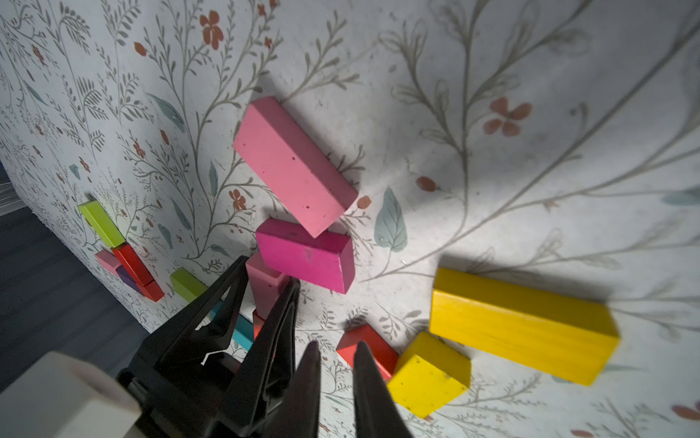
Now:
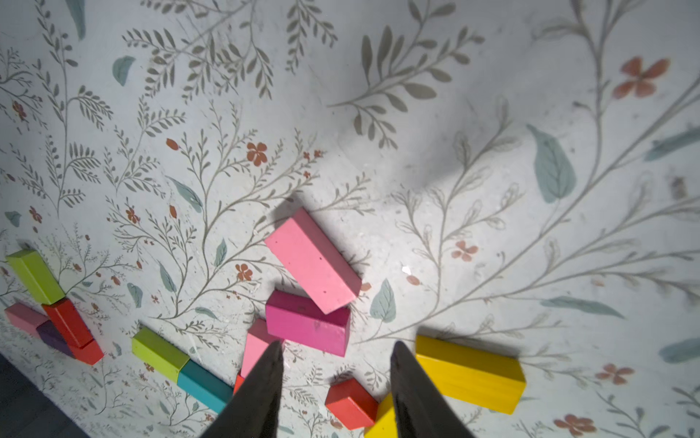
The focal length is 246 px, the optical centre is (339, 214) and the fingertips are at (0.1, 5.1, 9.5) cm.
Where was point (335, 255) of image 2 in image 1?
[319, 159]
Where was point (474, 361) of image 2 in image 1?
[528, 305]
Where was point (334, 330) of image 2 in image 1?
[329, 259]
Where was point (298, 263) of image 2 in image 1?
[273, 171]
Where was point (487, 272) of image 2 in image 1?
[549, 150]
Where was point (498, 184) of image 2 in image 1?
out of view
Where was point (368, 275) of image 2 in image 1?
[365, 184]
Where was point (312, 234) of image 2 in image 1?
[283, 128]
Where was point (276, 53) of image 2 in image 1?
out of view
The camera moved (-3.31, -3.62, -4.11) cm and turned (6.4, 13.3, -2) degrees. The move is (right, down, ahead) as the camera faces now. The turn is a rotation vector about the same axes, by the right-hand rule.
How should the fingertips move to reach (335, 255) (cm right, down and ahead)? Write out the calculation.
In image 1: (319, 159)
Lens distortion: small
With the camera's turn undone = (319, 159) rotated by (-6.4, -13.3, 2) degrees = (262, 184)
Disparity in x = 262 - 335 = -73 px
Pixels from centre = 262 - 339 = -77 px
Depth = (focal length · move right - pixels from centre · move ahead) / disparity = (246 · (-3.31) - (-77) · (-4.11)) / (-73) = (-814.26 - 316.47) / (-73) = -1130.73 / (-73) = 15.5 cm
Right of the camera ≈ -0.2 cm
Down from the camera ≈ 2.4 cm
Offset = (right, down, depth) - fingertips = (-0.2, 2.4, 15.5) - (0.1, 5.1, 9.5) = (-0.3, -2.7, 6.0) cm
Between the fingers? no
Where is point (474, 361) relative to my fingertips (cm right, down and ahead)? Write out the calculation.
In image 1: (528, 305)
Lens distortion: small, but non-square pixels can throw off triangulation
Depth by eye ≈ 14.7 cm
Right of the camera ≈ 8.2 cm
Down from the camera ≈ 8.2 cm
Offset = (right, down, depth) - fingertips = (8.2, 8.2, 14.7) - (0.1, 5.1, 9.5) = (8.1, 3.1, 5.2) cm
Between the fingers? no
